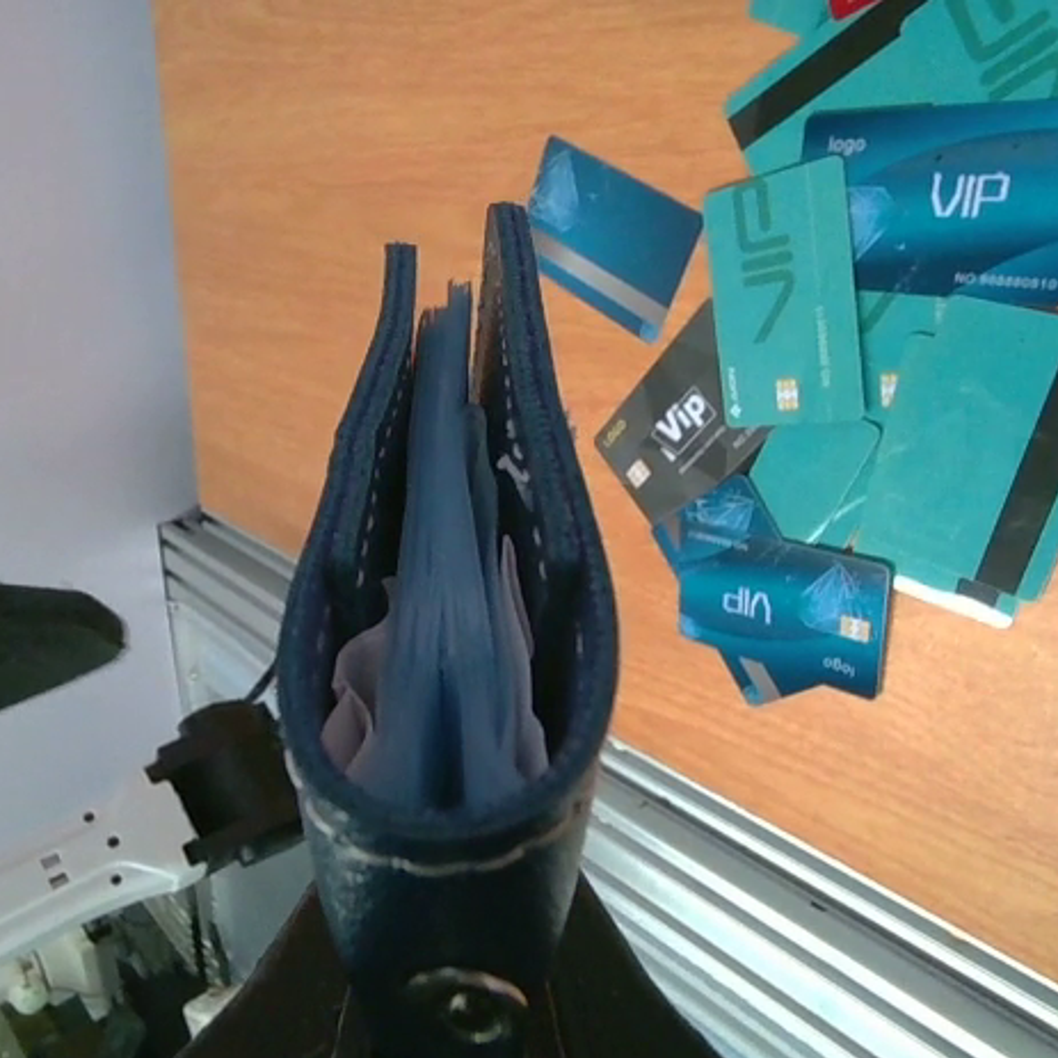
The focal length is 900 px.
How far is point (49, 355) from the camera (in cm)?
67.4
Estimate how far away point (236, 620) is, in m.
0.719
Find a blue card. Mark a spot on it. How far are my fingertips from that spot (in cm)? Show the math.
Where the fingertips would meet: pixel (447, 860), depth ≈ 9.5 cm
Blue card: pixel (967, 195), depth ≈ 26.2 cm
Forward = object depth − fingertip depth = 26.2 − 9.5 = 16.7 cm
Right of the fingertips ≈ 15.5 cm
Down from the fingertips ≈ -13.6 cm
Total distance = √(forward² + right² + down²) = √(16.7² + 15.5² + (-13.6)²) = 26.5 cm
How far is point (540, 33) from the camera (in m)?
0.363
